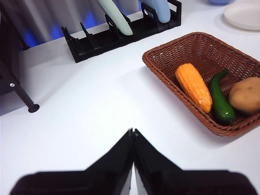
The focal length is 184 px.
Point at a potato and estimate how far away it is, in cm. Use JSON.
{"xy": [246, 95], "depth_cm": 33.0}
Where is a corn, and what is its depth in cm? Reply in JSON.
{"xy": [194, 87], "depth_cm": 37.5}
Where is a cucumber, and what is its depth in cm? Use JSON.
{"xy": [219, 97], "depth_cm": 36.6}
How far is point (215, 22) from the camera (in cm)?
66.0
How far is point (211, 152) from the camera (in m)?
0.340
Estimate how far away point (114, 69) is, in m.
0.559
